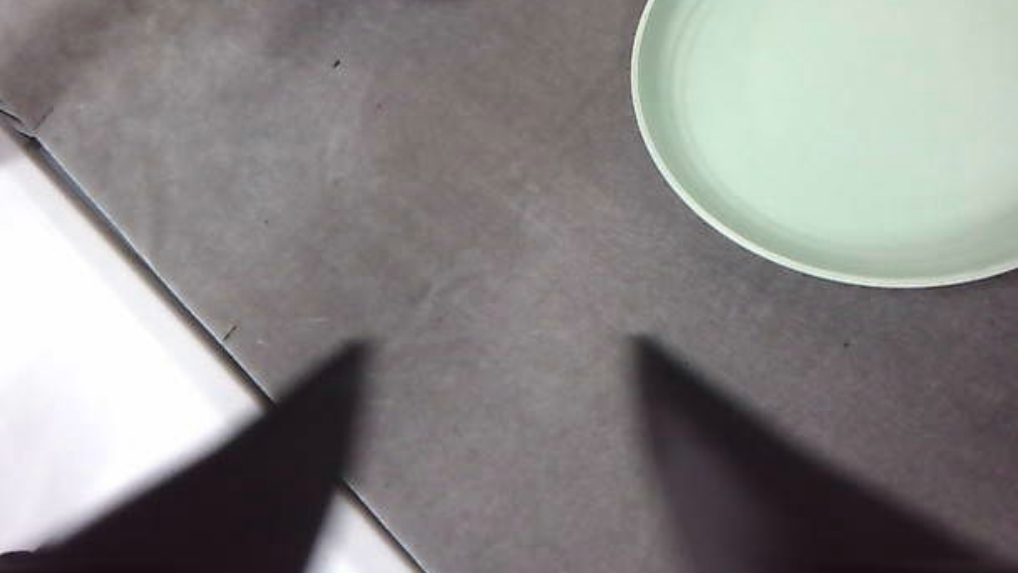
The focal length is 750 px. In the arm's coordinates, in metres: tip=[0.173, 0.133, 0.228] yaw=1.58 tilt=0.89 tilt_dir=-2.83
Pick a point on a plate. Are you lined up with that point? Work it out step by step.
Plate: pixel (843, 66)
Where the gripper would land, going straight down: (673, 483)
Offset right in the picture ≈ 0.092 m
Offset up in the picture ≈ 0.169 m
Picture right, in the arm's axes = (cos(yaw), sin(yaw)) = (cos(1.58), sin(1.58)) = (-0.009, 1.000)
Picture up, in the arm's axes = (-sin(yaw), cos(yaw)) = (-1.000, -0.009)
Move = offset right × picture right + offset up × picture up = 0.092 × (-0.009, 1.000) + 0.169 × (-1.000, -0.009) = (-0.170, 0.090) m
Target = tip + move = (0.173, 0.133) + (-0.170, 0.090) = (0.003, 0.223) m
Distance to move = √((-0.170)² + 0.090²) = 0.192 m
Lined up (within 0.02 m)? 0.192 ≥ 0.02, so no
